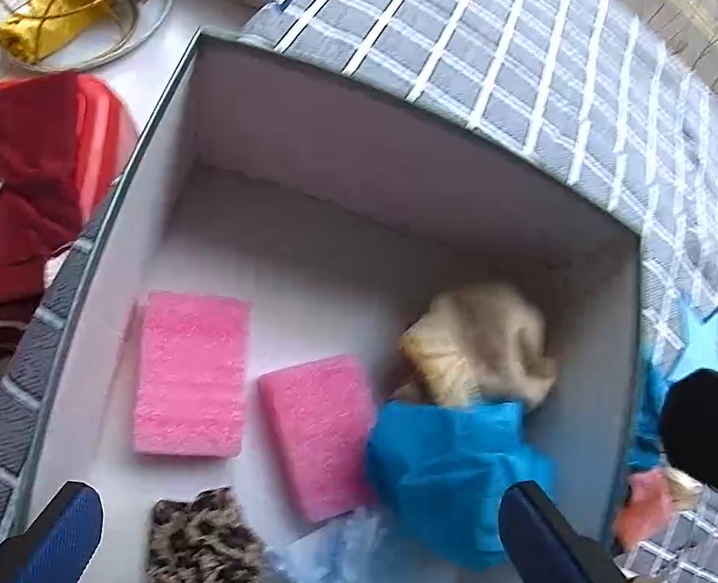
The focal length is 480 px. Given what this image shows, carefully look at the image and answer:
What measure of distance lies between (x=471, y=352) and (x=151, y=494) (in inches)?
6.22

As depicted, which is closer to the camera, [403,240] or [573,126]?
[403,240]

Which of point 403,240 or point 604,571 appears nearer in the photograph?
point 604,571

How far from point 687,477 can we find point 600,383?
12.5cm

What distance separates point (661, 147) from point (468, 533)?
1.347ft

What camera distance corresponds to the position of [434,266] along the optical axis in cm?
25.6

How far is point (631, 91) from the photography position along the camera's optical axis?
14.97 inches

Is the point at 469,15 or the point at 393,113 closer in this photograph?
the point at 393,113

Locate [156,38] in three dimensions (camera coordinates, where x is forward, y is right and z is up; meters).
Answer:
(0.833, -0.400, 0.548)

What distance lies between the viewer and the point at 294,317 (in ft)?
0.741

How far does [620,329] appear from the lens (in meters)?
0.188

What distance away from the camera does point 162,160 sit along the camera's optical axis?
0.152 meters

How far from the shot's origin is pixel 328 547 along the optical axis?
0.184m

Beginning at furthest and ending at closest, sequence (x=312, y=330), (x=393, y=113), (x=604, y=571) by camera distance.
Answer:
(x=312, y=330) → (x=393, y=113) → (x=604, y=571)

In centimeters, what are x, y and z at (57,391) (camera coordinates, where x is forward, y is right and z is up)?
(10.4, -7.9, -2.5)

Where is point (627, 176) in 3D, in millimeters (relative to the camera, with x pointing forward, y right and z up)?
(342, 223, 101)

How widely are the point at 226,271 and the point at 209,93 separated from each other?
0.283ft

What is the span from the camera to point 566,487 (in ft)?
0.595

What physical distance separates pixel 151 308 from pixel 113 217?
0.075 m

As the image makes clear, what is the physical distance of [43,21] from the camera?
2.161 feet

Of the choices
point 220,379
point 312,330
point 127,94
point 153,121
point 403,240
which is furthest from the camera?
point 127,94

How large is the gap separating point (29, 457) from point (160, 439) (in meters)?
0.078

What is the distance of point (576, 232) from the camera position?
203 mm
